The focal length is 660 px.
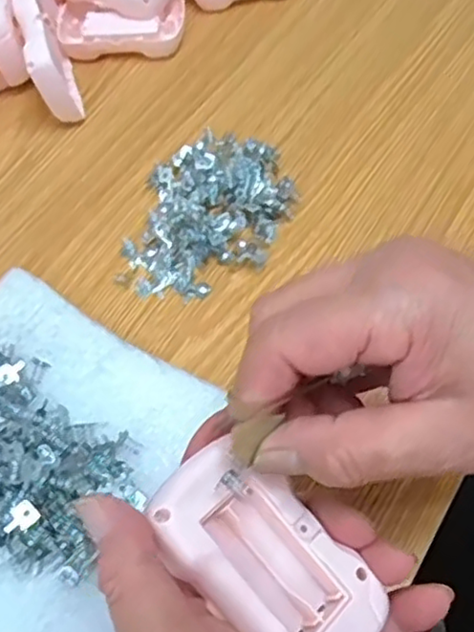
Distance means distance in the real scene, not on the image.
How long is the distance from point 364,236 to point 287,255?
1.89 inches

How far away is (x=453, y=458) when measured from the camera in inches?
7.70

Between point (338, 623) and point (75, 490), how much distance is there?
13.1 cm

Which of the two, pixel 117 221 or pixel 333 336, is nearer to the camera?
pixel 333 336

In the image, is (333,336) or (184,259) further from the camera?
(184,259)

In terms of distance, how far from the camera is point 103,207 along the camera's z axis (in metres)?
0.41

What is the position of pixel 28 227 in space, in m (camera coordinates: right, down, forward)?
(-0.127, -0.054, 0.404)

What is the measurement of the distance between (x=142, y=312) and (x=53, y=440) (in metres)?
0.09

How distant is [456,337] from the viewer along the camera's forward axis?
0.619ft

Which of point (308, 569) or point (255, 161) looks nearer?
point (308, 569)

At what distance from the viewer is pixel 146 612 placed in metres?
0.19

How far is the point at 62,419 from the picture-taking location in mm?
313

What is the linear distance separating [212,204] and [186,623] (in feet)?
0.85

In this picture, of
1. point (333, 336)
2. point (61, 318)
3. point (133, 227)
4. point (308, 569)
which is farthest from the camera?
point (133, 227)

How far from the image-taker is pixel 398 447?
7.72 inches

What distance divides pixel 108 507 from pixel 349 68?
360 mm

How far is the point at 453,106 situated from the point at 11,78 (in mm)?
295

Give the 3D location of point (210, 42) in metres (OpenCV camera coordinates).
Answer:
(-0.019, -0.196, 0.484)

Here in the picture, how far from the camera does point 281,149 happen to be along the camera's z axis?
42.1 cm

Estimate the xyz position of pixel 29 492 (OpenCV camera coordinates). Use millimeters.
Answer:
(-91, 77, 284)

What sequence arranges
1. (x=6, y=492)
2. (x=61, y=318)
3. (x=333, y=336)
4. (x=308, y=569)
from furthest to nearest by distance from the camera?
(x=61, y=318) > (x=6, y=492) > (x=308, y=569) > (x=333, y=336)

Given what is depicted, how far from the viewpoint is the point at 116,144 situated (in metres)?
0.43

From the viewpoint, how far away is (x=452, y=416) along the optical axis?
193mm
